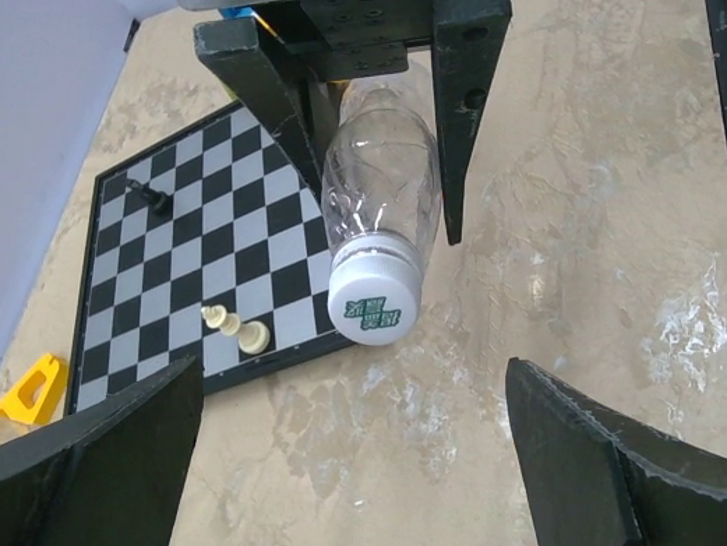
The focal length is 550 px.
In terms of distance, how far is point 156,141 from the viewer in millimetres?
660

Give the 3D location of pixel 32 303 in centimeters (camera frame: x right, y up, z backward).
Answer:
(-37.9, -3.5, -63.2)

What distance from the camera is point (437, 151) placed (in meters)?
0.217

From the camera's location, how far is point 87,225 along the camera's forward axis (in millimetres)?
650

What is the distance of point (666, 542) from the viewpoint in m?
0.065

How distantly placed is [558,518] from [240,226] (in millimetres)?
428

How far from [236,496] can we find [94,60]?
2.191 feet

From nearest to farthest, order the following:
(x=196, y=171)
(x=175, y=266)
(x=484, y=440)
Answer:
(x=484, y=440), (x=175, y=266), (x=196, y=171)

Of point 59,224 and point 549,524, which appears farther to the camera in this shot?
point 59,224

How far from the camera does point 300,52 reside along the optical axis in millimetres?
205

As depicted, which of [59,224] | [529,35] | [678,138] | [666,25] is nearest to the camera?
[678,138]

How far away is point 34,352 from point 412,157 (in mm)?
552

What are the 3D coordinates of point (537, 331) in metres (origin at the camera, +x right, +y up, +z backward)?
(0.116, -0.039, -0.356)

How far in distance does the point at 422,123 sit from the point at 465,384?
0.198m

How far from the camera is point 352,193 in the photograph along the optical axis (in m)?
0.198

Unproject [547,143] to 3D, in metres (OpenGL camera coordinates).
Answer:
(0.142, 0.100, -0.415)

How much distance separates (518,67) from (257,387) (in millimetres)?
345

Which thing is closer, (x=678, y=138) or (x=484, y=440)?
(x=484, y=440)

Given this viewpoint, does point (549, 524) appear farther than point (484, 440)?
No

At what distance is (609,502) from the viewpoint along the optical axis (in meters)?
0.082

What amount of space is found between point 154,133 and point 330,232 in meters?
0.548

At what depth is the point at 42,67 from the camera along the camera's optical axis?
0.716 metres

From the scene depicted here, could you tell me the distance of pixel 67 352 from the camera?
564 mm
